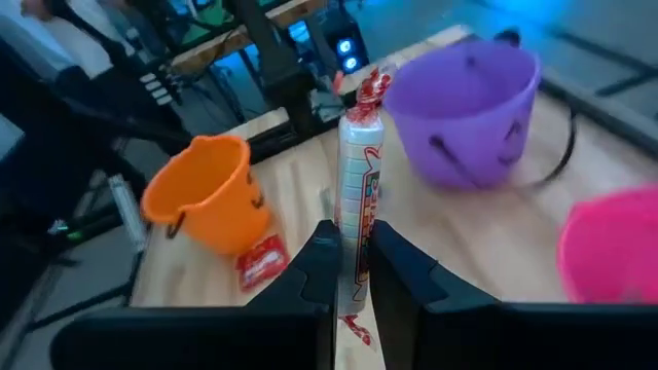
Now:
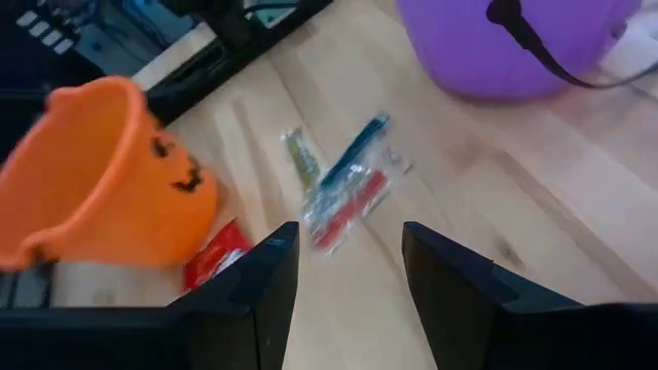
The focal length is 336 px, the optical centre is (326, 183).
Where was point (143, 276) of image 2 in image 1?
[207, 261]
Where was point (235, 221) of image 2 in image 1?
[276, 235]
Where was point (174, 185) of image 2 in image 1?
[251, 201]
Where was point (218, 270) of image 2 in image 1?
[261, 262]
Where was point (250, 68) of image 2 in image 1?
[307, 144]
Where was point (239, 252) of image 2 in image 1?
[276, 253]
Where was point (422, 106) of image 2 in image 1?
[407, 186]
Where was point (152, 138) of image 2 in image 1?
[247, 172]
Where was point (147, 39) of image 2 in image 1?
[227, 105]
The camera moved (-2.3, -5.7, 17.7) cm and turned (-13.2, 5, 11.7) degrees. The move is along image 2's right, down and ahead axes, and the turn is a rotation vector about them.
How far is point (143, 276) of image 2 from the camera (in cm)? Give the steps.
Same point in image 1: (207, 261)
Lens distortion: small
With the camera's turn undone = (207, 261) rotated by (13.2, -5, -11.7) degrees = (188, 209)
Parallax in y = 209 − 276 = -67 px
Pixels from centre = 209 − 183 = 26 px
Depth = (focal length × move down − pixels from centre × move ahead) ÷ parallax = (336 × (-5.7) − 26 × 17.7) ÷ (-67) = (-1915.2 − 460.2) ÷ (-67) = -2375.4 ÷ (-67) = 35.5 cm
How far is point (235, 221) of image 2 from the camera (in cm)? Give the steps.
Same point in image 1: (276, 235)
Lens distortion: small
With the camera's turn undone = (276, 235) rotated by (13.2, -5, -11.7) degrees = (250, 170)
Parallax in y = 170 − 221 = -51 px
Pixels from centre = 170 − 183 = -13 px
Depth = (focal length × move down − pixels from centre × move ahead) ÷ parallax = (336 × (-5.7) − (-13) × 17.7) ÷ (-51) = (-1915.2 − (-230.1)) ÷ (-51) = -1685.1 ÷ (-51) = 33.0 cm
